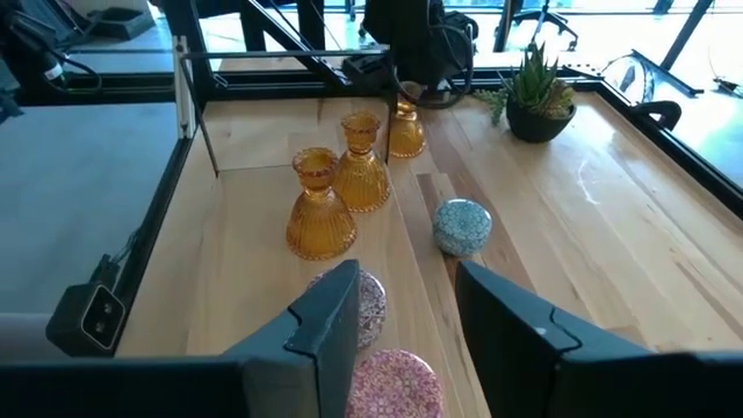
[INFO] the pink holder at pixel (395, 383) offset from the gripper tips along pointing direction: 0.088 metres
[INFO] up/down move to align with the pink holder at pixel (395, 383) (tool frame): down 0.132 metres
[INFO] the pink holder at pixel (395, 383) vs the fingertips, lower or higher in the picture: lower
